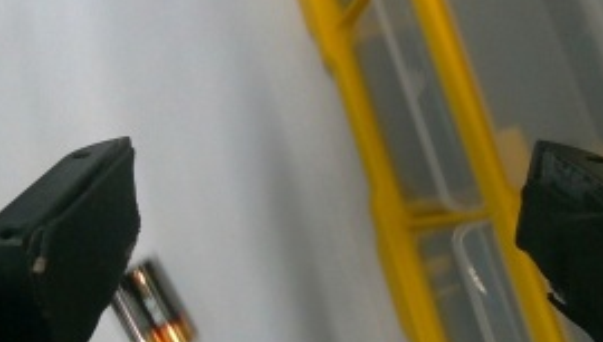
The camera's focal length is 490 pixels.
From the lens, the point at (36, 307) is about 66 mm away.
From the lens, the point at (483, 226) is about 199 mm away.
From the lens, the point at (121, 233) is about 88 mm away.
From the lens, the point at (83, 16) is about 278 mm away.
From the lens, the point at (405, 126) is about 249 mm away.
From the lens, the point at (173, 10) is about 291 mm away.
